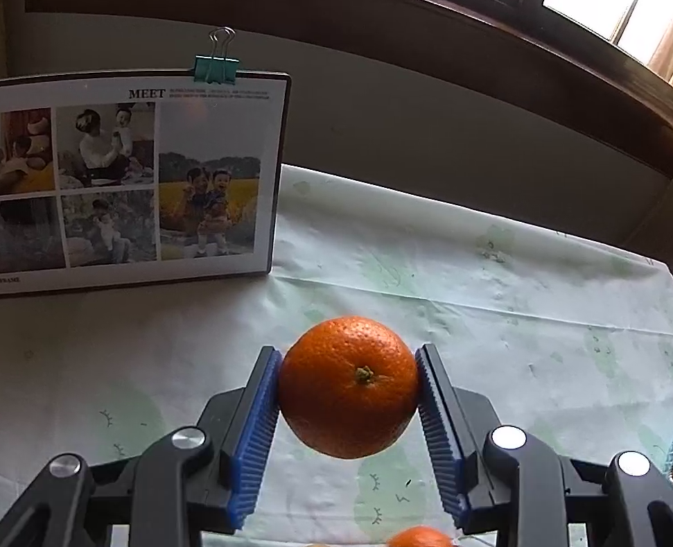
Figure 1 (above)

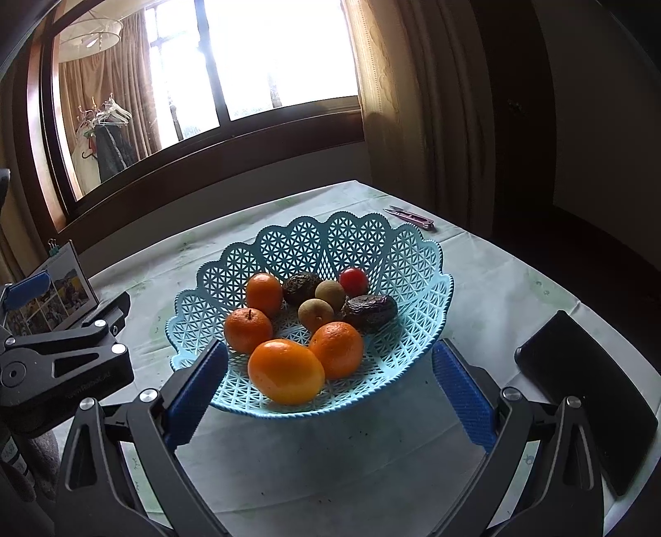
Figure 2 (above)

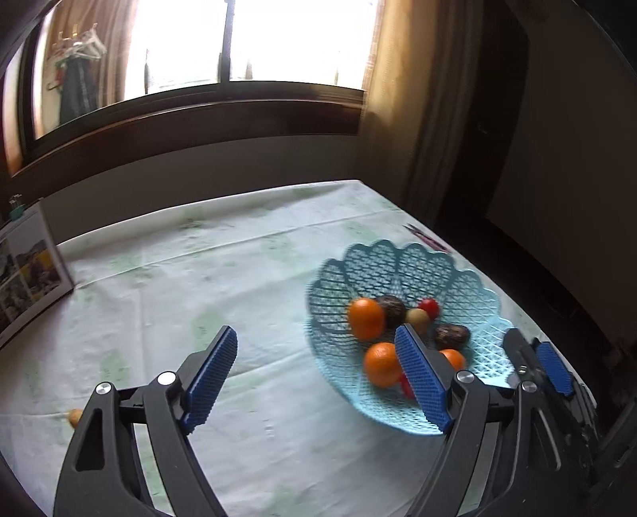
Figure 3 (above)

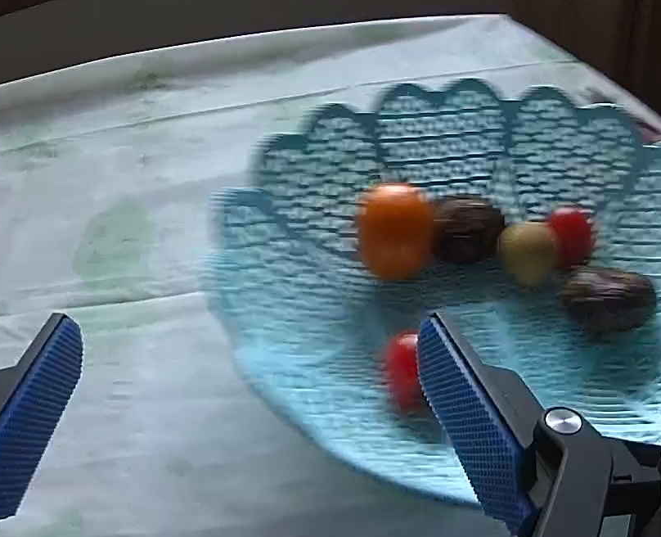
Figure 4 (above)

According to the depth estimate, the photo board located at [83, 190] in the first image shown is 8.9 in from the camera.
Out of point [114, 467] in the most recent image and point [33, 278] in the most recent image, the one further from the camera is point [33, 278] in the most recent image.
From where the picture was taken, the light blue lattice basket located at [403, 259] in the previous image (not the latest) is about 11.1 in away.
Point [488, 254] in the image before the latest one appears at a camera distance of 64.4 in.
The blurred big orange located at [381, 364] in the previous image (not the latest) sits 6.9 in from the camera.
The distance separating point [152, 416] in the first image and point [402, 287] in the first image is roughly 8.4 in.
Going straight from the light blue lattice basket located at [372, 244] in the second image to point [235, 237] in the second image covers 10.4 in.
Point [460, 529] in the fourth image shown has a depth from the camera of 5.8 in.
